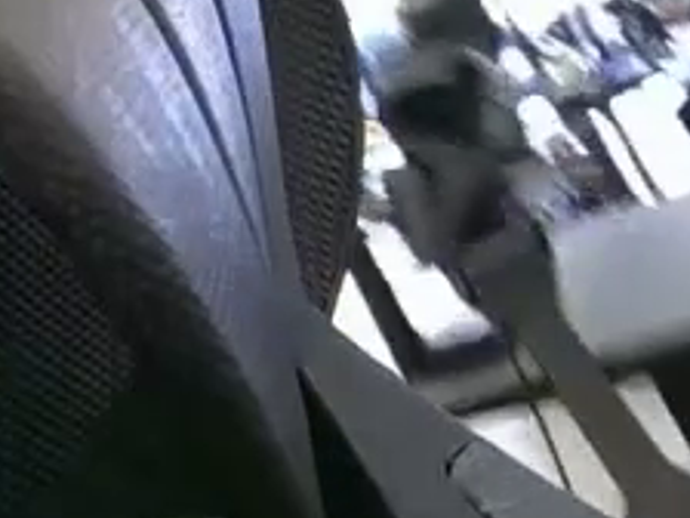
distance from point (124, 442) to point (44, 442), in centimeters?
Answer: approx. 0.6 cm
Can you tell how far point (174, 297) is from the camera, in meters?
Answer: approx. 0.064 m
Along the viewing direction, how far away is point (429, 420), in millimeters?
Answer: approx. 81 mm
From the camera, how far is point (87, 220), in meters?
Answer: approx. 0.061 m
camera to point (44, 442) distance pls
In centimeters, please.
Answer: approx. 7.1 cm
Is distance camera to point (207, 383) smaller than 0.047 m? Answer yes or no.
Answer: no
